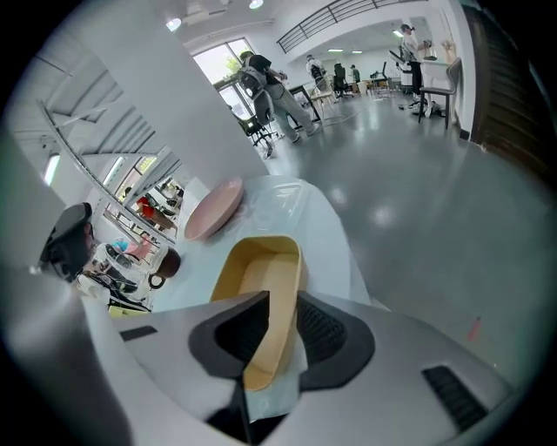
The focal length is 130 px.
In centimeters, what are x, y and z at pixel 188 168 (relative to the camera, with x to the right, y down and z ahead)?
(-33.7, -20.7, 40.7)

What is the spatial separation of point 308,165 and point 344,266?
143.6 cm

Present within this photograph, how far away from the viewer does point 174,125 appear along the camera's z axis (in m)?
0.31

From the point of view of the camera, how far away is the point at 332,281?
0.520 feet

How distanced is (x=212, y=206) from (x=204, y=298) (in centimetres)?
33.8

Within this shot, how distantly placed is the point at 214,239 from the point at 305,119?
213.3cm

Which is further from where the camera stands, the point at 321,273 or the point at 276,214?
the point at 276,214

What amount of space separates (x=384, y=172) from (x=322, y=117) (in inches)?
83.41

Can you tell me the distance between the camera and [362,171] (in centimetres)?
101.1

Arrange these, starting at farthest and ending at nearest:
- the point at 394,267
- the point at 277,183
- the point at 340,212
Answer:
the point at 340,212, the point at 394,267, the point at 277,183

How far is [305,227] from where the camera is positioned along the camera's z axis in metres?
0.23

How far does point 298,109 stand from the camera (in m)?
1.51

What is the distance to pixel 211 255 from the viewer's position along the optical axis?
0.979 ft

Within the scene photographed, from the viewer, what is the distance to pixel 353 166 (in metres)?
1.08

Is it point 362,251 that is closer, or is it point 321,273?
point 321,273

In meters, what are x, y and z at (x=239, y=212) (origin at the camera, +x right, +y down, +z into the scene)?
(-0.109, -0.034, 0.347)

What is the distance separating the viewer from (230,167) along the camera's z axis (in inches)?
19.29

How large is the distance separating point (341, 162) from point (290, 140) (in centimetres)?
121.9

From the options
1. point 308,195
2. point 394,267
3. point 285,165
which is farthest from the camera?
point 285,165

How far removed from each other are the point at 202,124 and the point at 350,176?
1122mm

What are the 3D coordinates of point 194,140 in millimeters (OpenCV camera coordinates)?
(-303, -298, 372)

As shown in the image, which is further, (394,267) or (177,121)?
(394,267)

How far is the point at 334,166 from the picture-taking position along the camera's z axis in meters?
1.19
